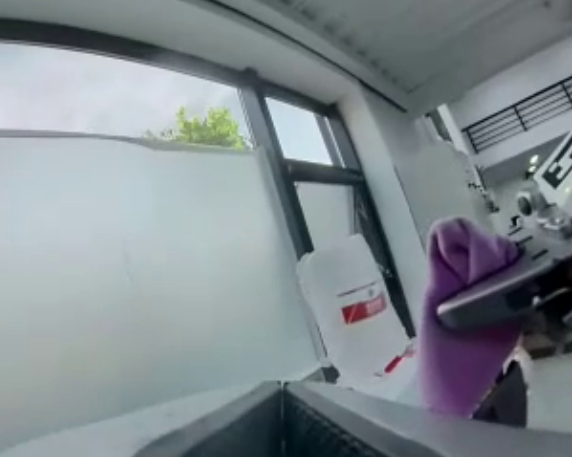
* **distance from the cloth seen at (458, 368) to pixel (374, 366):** 78.2 centimeters
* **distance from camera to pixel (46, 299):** 76.1 centimeters
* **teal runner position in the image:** Not visible
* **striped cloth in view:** No
